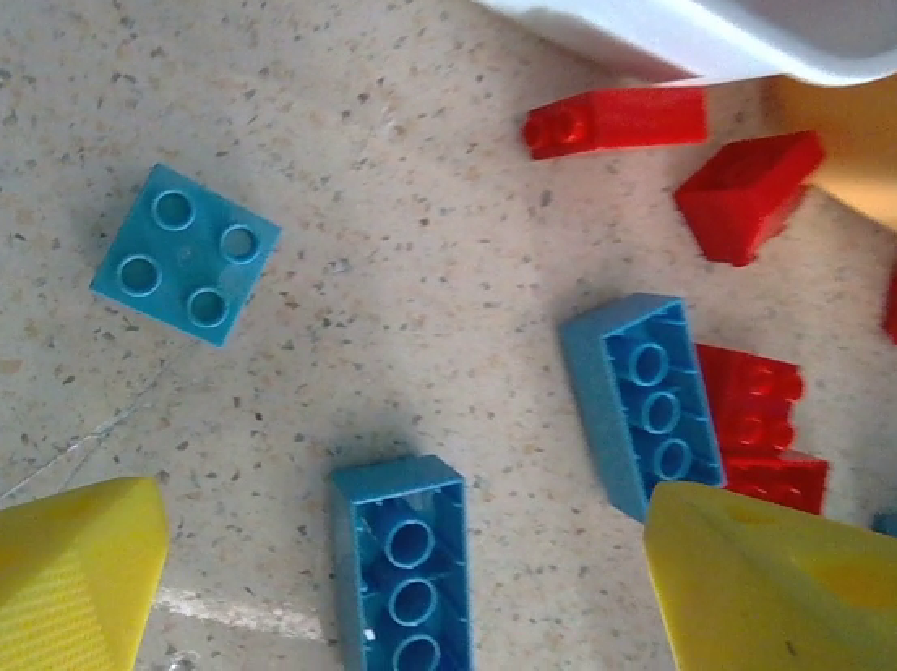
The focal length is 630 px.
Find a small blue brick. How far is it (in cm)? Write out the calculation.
Position in the image: (631, 362)
Edges: (582, 422), (703, 388)
Span in the image = sqrt((703 - 582)**2 + (422 - 388)**2) = 126 px
Actual span ~ 3.7 cm
Depth = focal length * actual span / span in the image = 630 * 3.7 / 126 = 18.5 cm
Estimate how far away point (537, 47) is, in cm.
19.0
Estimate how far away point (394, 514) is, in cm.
16.3
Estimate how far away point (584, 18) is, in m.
0.16
